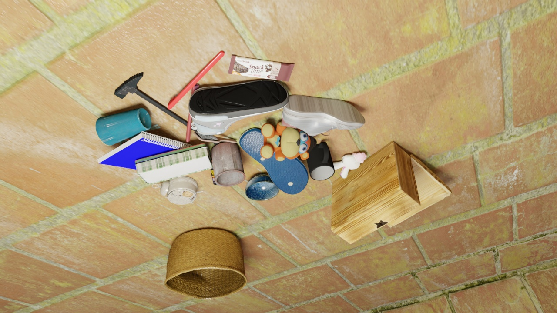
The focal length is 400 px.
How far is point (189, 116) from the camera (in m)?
1.053
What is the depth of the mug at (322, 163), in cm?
123.8
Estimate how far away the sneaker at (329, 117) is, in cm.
109.9
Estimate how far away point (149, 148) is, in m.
1.112
